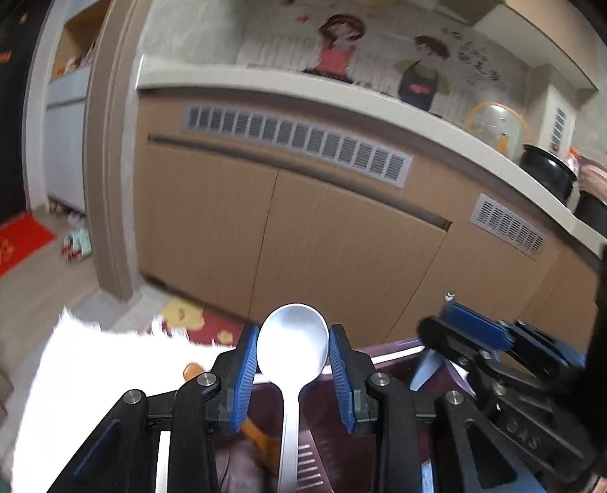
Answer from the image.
- depth from camera for the spot at pixel (436, 164)
I need it in cm. Number only.
= 50.4
- I want to know how far the spot at pixel (296, 234) is from the camera. I need it in cm. Number only.
= 65.9
- Which object lies further away from the lens, the spot at pixel (232, 384) or the spot at pixel (332, 291)?
= spot at pixel (332, 291)
- What depth does the camera see the spot at pixel (218, 276) at, in cm? Number only.
= 78.9
- I'd like the distance from the camera to the spot at pixel (155, 220). I need it in cm. Number only.
= 75.3
